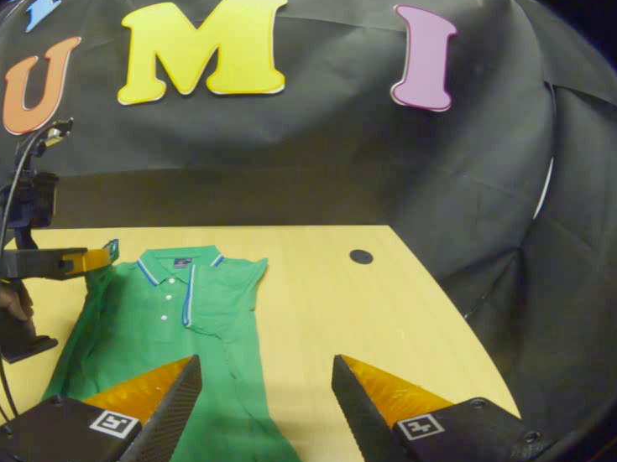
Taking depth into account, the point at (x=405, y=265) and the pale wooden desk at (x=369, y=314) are 20.1 cm apart.
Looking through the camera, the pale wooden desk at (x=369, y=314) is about 42.8 cm away.
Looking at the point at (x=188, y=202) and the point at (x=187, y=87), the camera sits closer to the point at (x=187, y=87).
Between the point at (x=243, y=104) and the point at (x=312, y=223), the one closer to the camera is the point at (x=243, y=104).
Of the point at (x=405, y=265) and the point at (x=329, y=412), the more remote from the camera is the point at (x=405, y=265).
